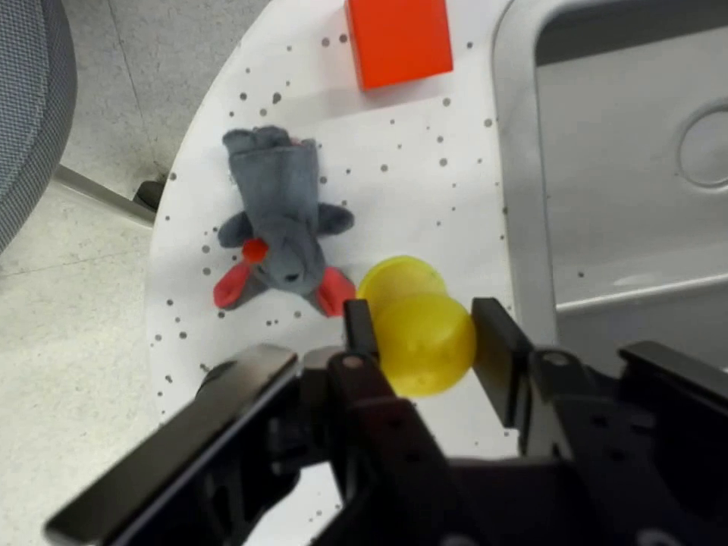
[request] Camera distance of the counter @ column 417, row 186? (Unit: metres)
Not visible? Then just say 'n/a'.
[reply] 0.21
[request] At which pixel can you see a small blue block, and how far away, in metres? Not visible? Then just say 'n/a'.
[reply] n/a
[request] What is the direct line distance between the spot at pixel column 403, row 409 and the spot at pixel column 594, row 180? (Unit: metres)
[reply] 0.22
